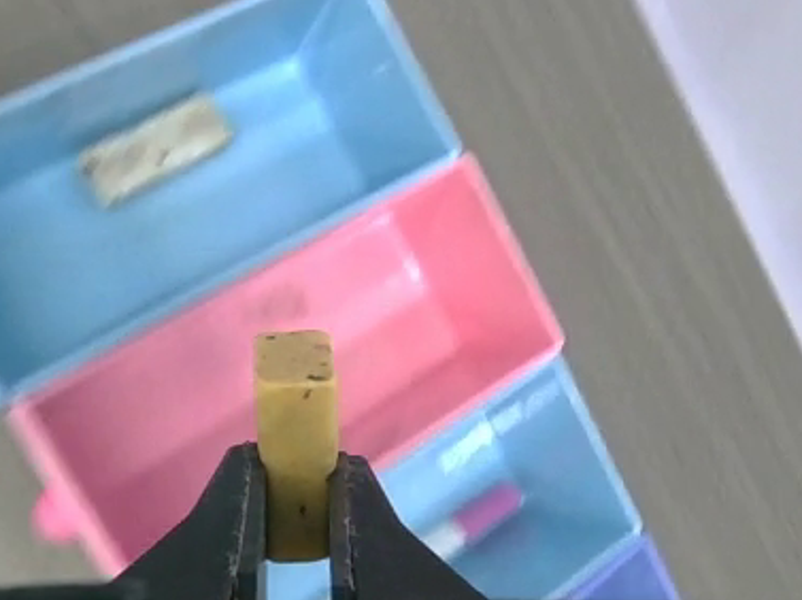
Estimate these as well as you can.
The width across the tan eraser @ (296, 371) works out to 12 millimeters.
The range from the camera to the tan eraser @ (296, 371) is 132 millimeters.
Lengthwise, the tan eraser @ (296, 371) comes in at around 38 millimeters.
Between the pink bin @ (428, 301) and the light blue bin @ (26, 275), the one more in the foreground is the light blue bin.
